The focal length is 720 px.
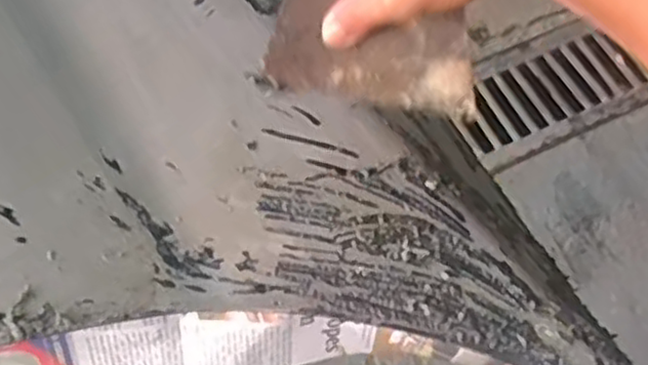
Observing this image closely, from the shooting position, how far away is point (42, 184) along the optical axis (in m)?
0.443

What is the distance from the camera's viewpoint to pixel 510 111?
172.7cm

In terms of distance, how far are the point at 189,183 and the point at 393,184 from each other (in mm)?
129

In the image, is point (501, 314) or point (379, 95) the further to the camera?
point (379, 95)

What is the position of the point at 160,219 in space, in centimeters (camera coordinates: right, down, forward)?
(-10.2, 2.4, 44.6)

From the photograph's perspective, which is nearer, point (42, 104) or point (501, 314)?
point (501, 314)

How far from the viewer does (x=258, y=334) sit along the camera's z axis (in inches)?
17.51

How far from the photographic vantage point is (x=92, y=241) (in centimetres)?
43.2

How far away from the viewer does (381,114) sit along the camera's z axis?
0.475 m

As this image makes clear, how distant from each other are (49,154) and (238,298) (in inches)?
5.96

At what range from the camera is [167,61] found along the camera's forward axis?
1.592ft

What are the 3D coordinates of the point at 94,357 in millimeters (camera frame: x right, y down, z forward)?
(-144, 110, 444)

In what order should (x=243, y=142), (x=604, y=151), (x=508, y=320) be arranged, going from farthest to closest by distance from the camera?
(x=604, y=151) → (x=243, y=142) → (x=508, y=320)

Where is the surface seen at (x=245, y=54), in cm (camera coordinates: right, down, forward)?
(-5.2, -8.5, 48.4)

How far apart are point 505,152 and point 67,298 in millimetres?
1353

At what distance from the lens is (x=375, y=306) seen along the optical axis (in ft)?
1.381

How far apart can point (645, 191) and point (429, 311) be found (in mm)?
1380

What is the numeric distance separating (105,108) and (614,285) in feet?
4.342

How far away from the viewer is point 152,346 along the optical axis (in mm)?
447

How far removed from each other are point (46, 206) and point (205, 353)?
5.24 inches

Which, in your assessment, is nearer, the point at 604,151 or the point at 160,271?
the point at 160,271

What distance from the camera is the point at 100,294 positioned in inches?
16.42

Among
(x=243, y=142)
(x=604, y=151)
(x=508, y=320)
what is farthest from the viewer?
(x=604, y=151)
